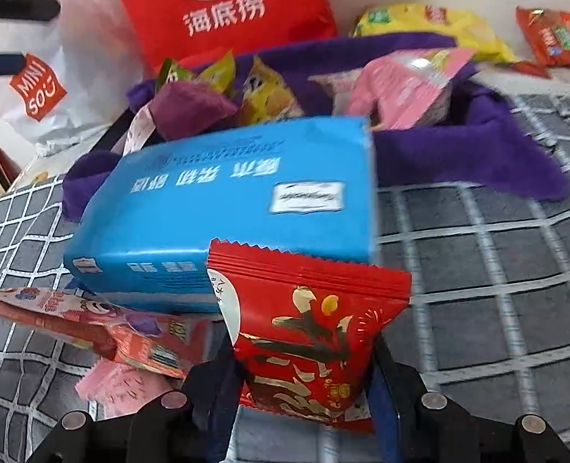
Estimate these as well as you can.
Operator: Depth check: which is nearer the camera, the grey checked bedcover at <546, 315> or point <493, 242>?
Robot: Going with the grey checked bedcover at <546, 315>.
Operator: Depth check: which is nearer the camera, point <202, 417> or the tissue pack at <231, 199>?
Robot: Going with point <202, 417>.
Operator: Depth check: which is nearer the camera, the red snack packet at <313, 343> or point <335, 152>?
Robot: Going with the red snack packet at <313, 343>.
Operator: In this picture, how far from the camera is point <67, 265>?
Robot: Roughly 15.3cm.
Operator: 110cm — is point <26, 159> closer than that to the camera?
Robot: Yes
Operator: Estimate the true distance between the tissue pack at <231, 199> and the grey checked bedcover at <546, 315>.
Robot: Close to 15.3cm.
